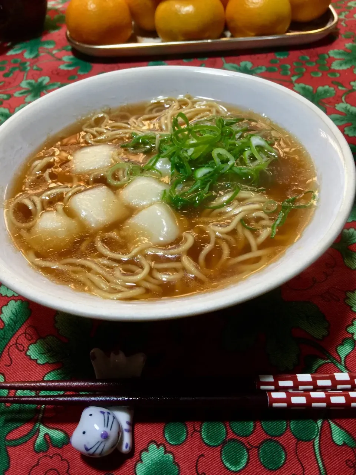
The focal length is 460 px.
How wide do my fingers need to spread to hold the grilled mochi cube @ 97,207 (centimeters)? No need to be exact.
3
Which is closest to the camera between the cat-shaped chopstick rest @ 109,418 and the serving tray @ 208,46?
cat-shaped chopstick rest
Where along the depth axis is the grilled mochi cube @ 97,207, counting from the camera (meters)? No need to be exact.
0.25
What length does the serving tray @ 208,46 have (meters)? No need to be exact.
0.23
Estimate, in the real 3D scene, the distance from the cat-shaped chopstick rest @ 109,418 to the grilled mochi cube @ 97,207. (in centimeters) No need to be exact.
11
